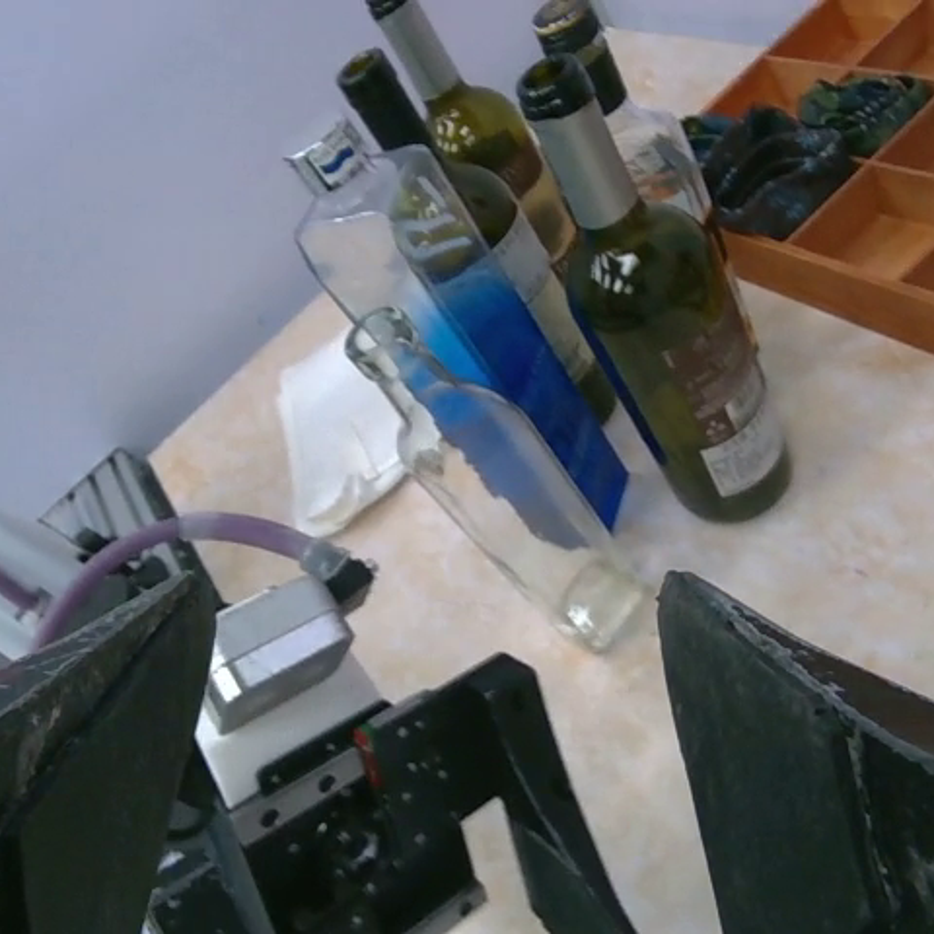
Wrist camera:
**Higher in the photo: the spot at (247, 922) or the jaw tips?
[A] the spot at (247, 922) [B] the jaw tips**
B

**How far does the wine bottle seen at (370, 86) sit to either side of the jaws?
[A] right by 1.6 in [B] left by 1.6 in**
B

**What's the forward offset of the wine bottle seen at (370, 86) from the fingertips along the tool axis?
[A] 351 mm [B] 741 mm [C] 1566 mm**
A

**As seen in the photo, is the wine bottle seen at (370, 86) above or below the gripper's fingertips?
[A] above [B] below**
A

